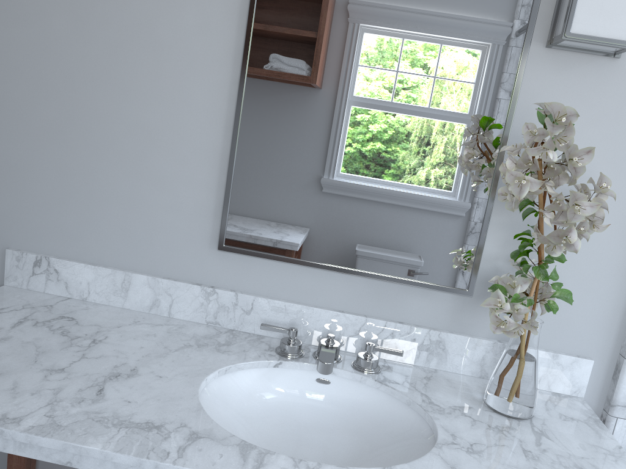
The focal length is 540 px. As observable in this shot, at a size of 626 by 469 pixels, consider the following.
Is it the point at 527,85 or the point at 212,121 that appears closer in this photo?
the point at 527,85

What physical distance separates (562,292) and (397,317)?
16.9 inches

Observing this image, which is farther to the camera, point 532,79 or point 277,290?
point 277,290

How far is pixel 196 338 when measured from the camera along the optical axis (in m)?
1.43

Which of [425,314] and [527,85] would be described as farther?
[425,314]

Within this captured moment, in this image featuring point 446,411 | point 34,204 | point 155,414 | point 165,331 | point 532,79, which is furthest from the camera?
point 34,204

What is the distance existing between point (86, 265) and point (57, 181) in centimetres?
25

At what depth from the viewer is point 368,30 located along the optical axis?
134 centimetres

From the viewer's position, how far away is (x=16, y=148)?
152 centimetres

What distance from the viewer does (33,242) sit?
5.13ft

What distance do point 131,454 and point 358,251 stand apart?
746mm

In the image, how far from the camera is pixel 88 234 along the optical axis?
1.54 m

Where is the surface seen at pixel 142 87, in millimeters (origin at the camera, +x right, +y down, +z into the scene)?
(-454, -394, 1447)

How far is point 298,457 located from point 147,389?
38 centimetres

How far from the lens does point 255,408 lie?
1.33m

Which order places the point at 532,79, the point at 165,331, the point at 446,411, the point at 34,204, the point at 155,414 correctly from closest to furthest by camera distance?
the point at 155,414
the point at 446,411
the point at 532,79
the point at 165,331
the point at 34,204

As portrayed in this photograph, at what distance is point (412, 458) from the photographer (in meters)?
1.16

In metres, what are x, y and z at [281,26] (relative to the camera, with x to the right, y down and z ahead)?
(-0.08, -0.52, 1.36)

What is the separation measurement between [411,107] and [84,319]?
3.33 feet

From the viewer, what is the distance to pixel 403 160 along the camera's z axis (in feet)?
4.54

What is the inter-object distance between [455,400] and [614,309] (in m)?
0.50

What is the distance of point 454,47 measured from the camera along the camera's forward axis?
4.34 feet

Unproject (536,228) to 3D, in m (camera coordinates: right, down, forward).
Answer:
(0.50, -0.01, 1.20)
